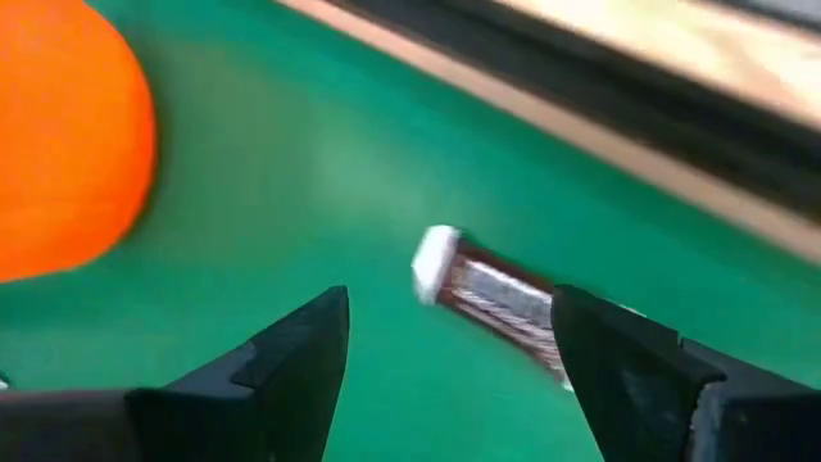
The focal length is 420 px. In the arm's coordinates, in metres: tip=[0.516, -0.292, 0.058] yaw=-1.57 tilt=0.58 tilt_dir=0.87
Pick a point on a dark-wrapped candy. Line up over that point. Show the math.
Dark-wrapped candy: pixel (494, 295)
Going straight down, the gripper lands at: (500, 285)
Gap right in the image ≈ -0.002 m
Gap up in the image ≈ -0.004 m
Image right, in the arm's axes = (cos(yaw), sin(yaw)) = (cos(-1.57), sin(-1.57)) = (0.001, -1.000)
Image up, in the arm's axes = (-sin(yaw), cos(yaw)) = (1.000, 0.001)
Move = gap right · image right + gap up · image up = -0.002 · (0.001, -1.000) + (-0.004) · (1.000, 0.001) = (-0.004, 0.002) m
Goal = tip + move = (0.516, -0.292) + (-0.004, 0.002) = (0.512, -0.290) m
Distance to move = √((-0.004)² + 0.002²) = 0.004 m
Lined up already (within 0.02 m)? 0.004 < 0.02, so yes
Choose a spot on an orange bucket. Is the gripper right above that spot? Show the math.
Orange bucket: pixel (64, 141)
Going straight down, the gripper lands at: (500, 285)
Gap right in the image ≈ -0.176 m
Gap up in the image ≈ 0.057 m
Image right, in the arm's axes = (cos(yaw), sin(yaw)) = (cos(-1.57), sin(-1.57)) = (0.001, -1.000)
Image up, in the arm's axes = (-sin(yaw), cos(yaw)) = (1.000, 0.001)
Move = gap right · image right + gap up · image up = -0.176 · (0.001, -1.000) + 0.057 · (1.000, 0.001) = (0.057, 0.176) m
Goal = tip + move = (0.516, -0.292) + (0.057, 0.176) = (0.573, -0.116) m
Distance to move = √(0.057² + 0.176²) = 0.185 m
Lined up (within 0.02 m)? 0.185 ≥ 0.02, so no
